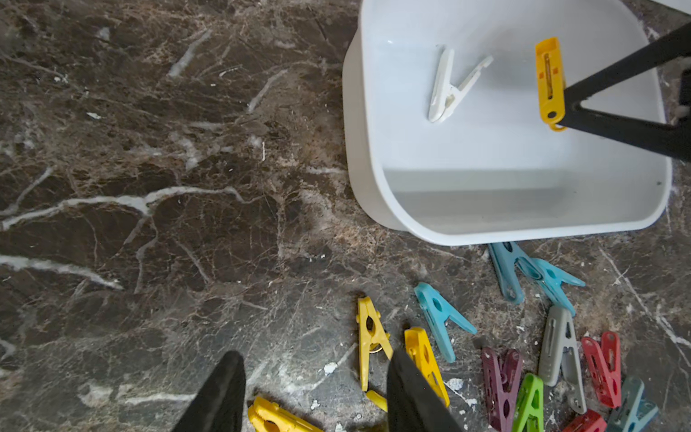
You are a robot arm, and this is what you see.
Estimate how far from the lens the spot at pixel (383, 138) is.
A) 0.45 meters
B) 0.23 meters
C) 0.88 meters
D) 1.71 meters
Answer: B)
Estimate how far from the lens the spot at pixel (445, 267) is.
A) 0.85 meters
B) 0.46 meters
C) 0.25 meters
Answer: C)
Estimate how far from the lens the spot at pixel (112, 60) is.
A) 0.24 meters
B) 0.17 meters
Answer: B)
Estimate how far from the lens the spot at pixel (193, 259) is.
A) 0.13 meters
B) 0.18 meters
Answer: B)
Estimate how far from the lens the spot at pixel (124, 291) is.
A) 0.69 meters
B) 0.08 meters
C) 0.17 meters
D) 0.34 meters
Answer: C)
